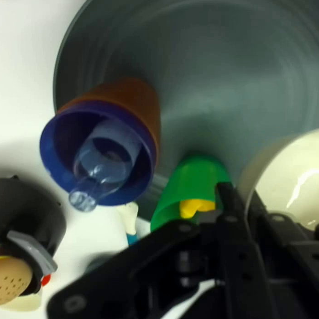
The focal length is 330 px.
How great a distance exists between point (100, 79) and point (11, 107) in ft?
0.348

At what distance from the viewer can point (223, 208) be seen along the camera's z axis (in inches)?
5.60

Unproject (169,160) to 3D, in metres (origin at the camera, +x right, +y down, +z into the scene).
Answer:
(0.010, 0.001, 0.323)

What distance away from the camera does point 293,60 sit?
0.253 m

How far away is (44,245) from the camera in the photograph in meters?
0.335

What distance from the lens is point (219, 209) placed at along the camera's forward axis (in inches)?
5.69

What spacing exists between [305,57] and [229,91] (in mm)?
64

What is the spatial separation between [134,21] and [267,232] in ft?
0.636

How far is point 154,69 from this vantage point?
27.8 cm

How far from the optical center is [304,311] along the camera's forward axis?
8.4cm

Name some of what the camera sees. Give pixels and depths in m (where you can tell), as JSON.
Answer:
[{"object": "blue cup", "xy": [58, 143], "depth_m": 0.221}, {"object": "clear bottle", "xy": [106, 157]}]

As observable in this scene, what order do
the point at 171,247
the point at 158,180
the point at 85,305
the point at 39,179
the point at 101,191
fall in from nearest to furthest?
1. the point at 85,305
2. the point at 171,247
3. the point at 101,191
4. the point at 158,180
5. the point at 39,179

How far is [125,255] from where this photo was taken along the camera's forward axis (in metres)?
0.106

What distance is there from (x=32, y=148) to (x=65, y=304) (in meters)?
0.290

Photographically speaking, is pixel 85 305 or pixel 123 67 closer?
pixel 85 305

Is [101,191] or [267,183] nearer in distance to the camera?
[267,183]

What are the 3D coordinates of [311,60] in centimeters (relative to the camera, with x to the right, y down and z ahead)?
(11.3, -7.3, 24.5)

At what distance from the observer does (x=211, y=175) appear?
0.279 metres
